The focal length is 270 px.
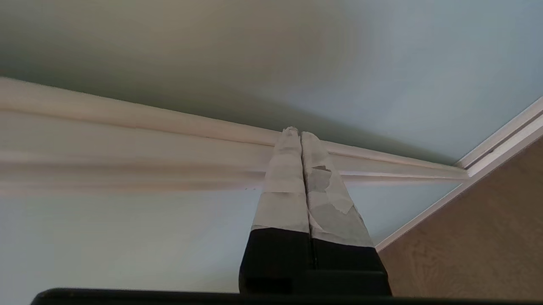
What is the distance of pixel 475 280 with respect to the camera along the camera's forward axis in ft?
2.24

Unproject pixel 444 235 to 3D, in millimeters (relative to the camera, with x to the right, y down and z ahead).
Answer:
(468, 226, 736)

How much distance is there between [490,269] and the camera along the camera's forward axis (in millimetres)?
667

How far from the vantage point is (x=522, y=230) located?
639mm

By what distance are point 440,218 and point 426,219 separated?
3.8 centimetres

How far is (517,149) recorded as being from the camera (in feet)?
1.96

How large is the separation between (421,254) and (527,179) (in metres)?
0.32

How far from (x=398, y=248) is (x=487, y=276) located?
213mm

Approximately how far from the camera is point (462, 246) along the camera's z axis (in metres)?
0.71

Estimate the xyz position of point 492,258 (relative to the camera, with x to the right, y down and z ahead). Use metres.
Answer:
(0.544, 0.263, 0.666)

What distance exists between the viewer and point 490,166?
2.017 feet

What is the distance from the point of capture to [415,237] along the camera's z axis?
780mm

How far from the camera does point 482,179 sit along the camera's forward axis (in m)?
0.70

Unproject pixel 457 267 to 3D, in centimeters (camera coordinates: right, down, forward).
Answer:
(48.6, 30.2, 70.8)

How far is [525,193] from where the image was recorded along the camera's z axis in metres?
0.64

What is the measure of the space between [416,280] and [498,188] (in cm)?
32.7
